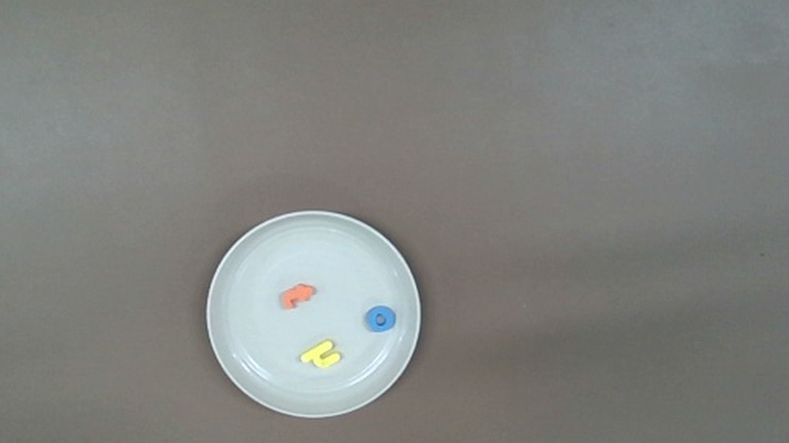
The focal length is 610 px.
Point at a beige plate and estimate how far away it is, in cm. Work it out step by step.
Location: (259, 353)
Edge pixels: (206, 314), (420, 314)
Size in the image = 420 − 206 = 214 px
Physical size ≈ 19.9 cm
Distance from the camera = focal length × physical size / size in the image = 610 × 19.9 / 214 = 56.7 cm
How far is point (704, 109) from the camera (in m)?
0.551
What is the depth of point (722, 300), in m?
0.588
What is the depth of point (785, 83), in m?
0.547
